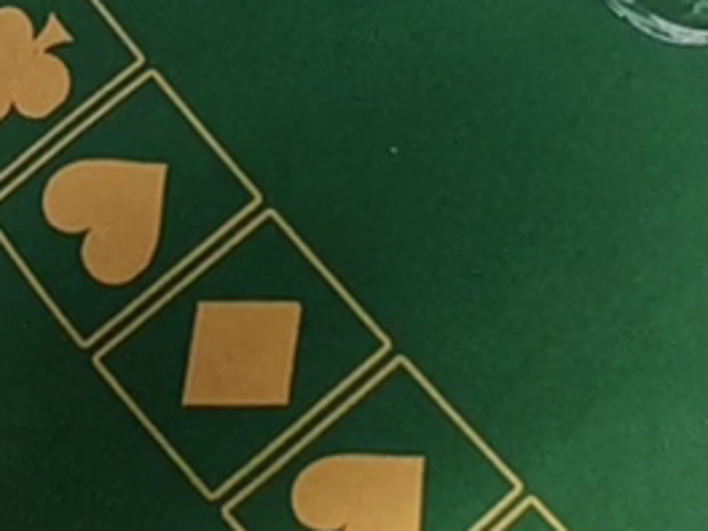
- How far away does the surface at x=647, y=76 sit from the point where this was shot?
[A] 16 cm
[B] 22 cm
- [B] 22 cm
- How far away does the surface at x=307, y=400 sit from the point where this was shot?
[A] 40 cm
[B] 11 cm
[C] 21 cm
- [C] 21 cm
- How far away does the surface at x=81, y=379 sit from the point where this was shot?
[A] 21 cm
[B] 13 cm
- [A] 21 cm
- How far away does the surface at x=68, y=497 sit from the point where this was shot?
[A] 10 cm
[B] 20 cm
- [B] 20 cm
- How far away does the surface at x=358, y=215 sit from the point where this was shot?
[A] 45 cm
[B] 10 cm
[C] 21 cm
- [C] 21 cm
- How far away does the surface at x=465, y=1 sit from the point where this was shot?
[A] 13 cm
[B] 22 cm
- [B] 22 cm
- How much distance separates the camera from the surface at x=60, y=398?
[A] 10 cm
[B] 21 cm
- [B] 21 cm
